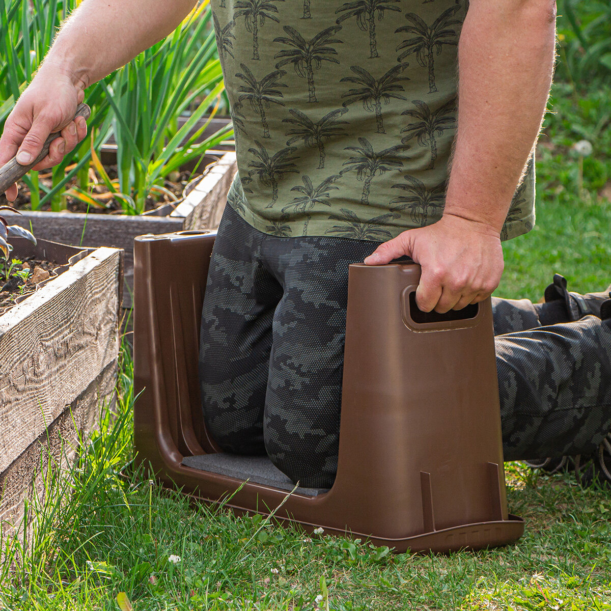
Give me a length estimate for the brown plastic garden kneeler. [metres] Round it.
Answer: 0.6 m or so.
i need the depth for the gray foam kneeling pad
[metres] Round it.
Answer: Its depth is about 1.7 m.
